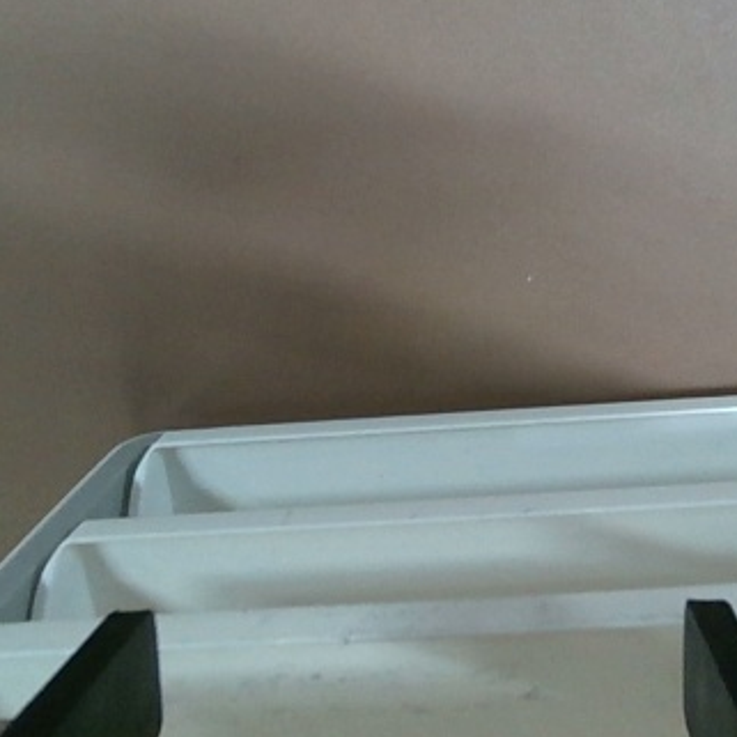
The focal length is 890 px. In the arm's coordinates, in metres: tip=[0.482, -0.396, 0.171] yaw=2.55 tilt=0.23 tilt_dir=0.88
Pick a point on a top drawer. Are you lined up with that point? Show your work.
Top drawer: at (476, 678)
Where the gripper would land: (464, 303)
Error right in the picture ≈ 0.007 m
Error up in the picture ≈ -0.036 m
Picture right, in the arm's axes = (cos(yaw), sin(yaw)) = (cos(2.55), sin(2.55)) = (-0.830, 0.558)
Picture up, in the arm's axes = (-sin(yaw), cos(yaw)) = (-0.558, -0.830)
Move = error right · picture right + error up · picture up = 0.007 · (-0.830, 0.558) + (-0.036) · (-0.558, -0.830) = (0.014, 0.034) m
Goal = tip + move = (0.482, -0.396) + (0.014, 0.034) = (0.496, -0.362) m
Distance to move = √(0.014² + 0.034²) = 0.037 m
Lined up (within 0.02 m)? 0.037 ≥ 0.02, so no
